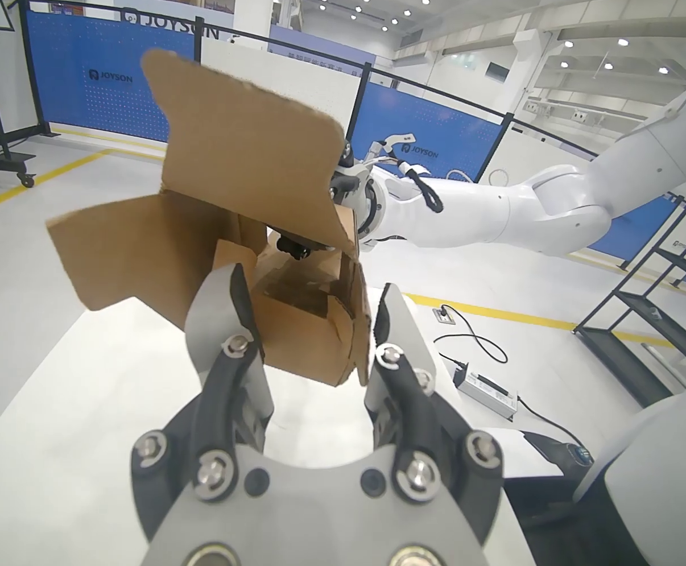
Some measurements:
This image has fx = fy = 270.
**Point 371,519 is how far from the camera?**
roughly 2.0 in

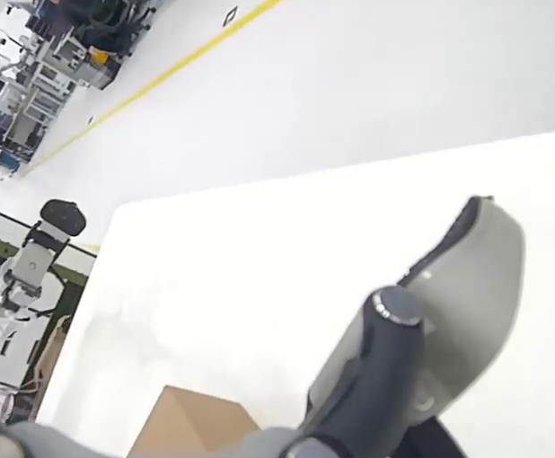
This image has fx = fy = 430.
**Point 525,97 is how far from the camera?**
roughly 40.6 in

